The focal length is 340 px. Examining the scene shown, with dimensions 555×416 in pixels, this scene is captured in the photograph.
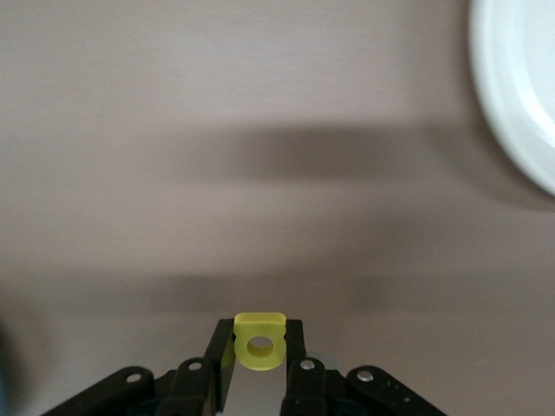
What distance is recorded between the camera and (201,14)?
0.169 metres

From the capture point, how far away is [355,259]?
20.3 centimetres

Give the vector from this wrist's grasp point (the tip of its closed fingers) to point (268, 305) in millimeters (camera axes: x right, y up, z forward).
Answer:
(3, 2, 52)

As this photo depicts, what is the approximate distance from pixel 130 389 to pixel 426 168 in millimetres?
170

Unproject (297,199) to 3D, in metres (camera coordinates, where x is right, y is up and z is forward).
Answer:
(0.010, 0.007, 0.194)

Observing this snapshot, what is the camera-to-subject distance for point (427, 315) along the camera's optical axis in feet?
0.694

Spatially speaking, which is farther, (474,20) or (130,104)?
(130,104)

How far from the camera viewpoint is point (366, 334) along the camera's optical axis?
0.218 metres

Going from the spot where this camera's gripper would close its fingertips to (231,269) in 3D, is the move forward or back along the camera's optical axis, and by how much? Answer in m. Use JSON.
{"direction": "forward", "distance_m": 0.046}

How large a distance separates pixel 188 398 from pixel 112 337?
16.9cm

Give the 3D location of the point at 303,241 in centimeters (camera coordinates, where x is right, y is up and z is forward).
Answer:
(1.4, -1.8, 20.2)

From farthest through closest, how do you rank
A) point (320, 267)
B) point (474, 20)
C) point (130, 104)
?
point (320, 267)
point (130, 104)
point (474, 20)

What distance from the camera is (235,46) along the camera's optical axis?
0.565 ft

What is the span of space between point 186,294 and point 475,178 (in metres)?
0.186

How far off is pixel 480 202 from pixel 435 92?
67mm

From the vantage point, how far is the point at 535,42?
159mm

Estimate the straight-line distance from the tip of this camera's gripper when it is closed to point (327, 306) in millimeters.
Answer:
64

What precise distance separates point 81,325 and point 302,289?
0.155 meters

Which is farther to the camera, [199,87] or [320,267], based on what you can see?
[320,267]

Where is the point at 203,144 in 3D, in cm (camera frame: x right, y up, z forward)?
(-4.3, 3.8, 18.8)

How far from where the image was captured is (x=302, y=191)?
7.58 inches

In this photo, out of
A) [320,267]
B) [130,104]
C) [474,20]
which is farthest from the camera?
[320,267]

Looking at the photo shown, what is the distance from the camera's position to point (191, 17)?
170 mm

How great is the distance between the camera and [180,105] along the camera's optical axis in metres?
0.182

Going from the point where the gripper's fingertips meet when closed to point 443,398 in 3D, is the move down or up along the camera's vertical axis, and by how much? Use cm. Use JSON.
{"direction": "down", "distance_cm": 6.6}

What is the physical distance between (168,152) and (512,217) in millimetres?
199
